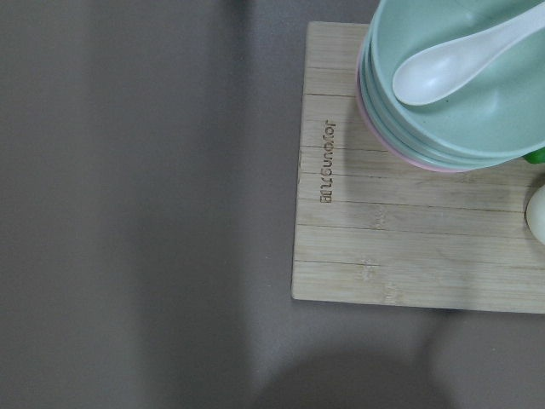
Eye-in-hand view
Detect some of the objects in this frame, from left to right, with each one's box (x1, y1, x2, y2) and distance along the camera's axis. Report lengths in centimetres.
wooden cutting board: [292, 22, 545, 313], 34.0 cm
pink bowl: [356, 43, 468, 173], 28.1 cm
light green bowl: [360, 46, 510, 169], 24.5 cm
light green bowl: [370, 0, 545, 159], 27.3 cm
white spoon: [393, 2, 545, 106], 27.3 cm
green object: [524, 147, 545, 164], 30.5 cm
white round object: [526, 186, 545, 245], 32.3 cm

